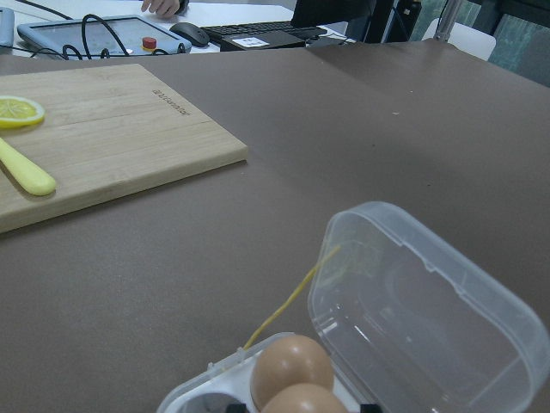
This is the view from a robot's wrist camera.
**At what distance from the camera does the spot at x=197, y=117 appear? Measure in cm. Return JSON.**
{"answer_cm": 46.4}

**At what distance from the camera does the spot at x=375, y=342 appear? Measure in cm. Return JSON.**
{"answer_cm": 24.5}

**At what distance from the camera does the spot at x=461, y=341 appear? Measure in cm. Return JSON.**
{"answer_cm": 19.4}

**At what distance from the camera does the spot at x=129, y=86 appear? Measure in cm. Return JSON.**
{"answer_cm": 48.9}

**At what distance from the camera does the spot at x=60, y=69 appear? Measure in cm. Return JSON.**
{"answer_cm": 51.4}

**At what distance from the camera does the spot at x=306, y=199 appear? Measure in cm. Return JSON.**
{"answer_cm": 41.1}

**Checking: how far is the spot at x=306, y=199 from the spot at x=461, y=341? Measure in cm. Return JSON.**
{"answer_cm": 23.6}

